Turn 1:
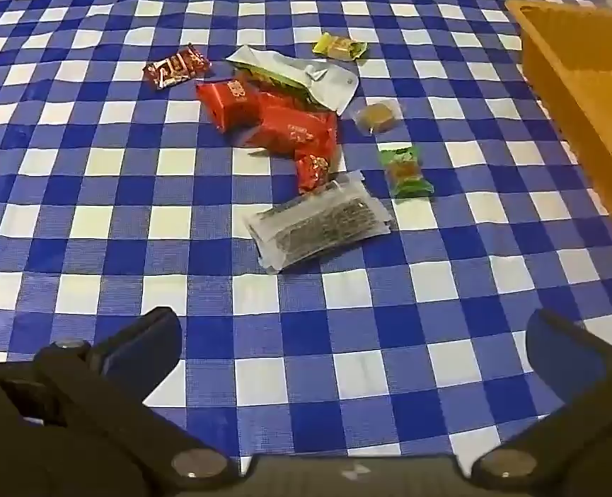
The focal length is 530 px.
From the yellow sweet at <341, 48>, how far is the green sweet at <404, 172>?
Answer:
Approx. 0.158 metres.
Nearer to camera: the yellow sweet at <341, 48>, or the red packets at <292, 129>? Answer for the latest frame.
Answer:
The red packets.
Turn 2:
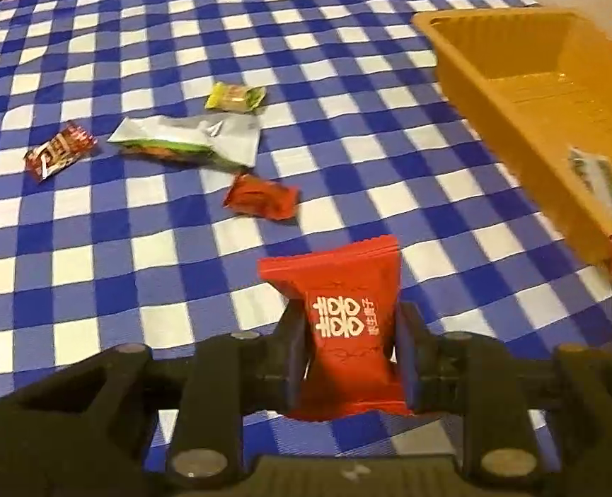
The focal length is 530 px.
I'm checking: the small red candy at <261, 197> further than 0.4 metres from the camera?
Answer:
No.
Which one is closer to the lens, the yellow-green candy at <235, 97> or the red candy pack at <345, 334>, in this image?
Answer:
The red candy pack.
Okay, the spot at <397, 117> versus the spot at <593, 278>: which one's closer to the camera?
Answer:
The spot at <593, 278>.
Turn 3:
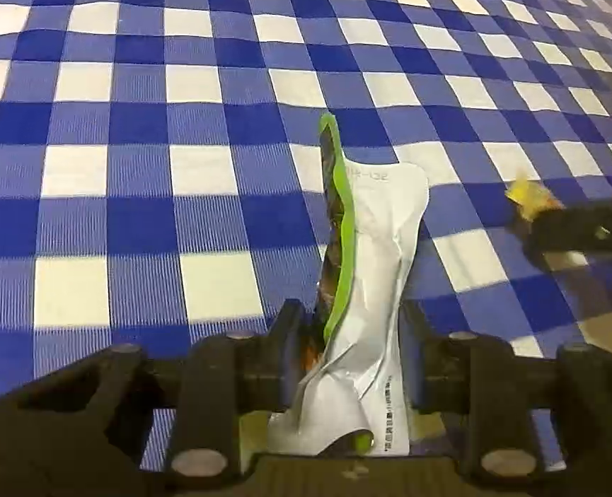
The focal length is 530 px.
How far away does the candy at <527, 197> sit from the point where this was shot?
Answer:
Approx. 0.240 metres.
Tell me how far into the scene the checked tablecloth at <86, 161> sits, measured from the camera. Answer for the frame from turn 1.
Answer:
Approx. 0.364 metres.
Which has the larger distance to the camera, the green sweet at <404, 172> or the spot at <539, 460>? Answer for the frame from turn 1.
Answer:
The green sweet at <404, 172>.
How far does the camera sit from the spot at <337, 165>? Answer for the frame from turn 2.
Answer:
Approx. 0.381 metres.
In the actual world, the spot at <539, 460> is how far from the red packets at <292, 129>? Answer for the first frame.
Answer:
Approx. 0.323 metres.
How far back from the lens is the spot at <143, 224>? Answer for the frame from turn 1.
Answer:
Approx. 0.338 metres.
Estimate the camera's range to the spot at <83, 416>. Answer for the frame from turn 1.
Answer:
Approx. 0.077 metres.
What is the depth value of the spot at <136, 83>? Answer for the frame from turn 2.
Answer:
Approx. 0.436 metres.
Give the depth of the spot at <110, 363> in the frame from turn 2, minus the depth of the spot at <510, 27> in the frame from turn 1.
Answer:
-0.426 metres.
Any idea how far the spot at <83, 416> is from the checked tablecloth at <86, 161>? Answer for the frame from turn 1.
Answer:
Approx. 0.327 metres.
